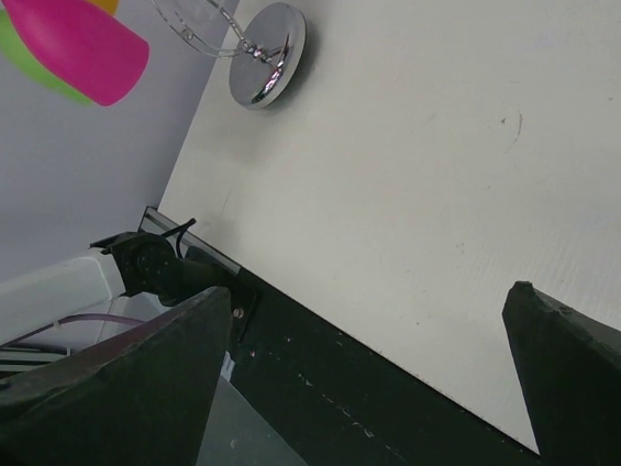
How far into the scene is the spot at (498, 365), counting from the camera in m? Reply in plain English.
Looks like 0.345 metres.
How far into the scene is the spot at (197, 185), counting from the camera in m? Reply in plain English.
Looks like 0.788 metres.
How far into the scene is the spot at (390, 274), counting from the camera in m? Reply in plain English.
Looks like 0.447 metres.
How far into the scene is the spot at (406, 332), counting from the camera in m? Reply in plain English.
Looks like 0.416 metres.
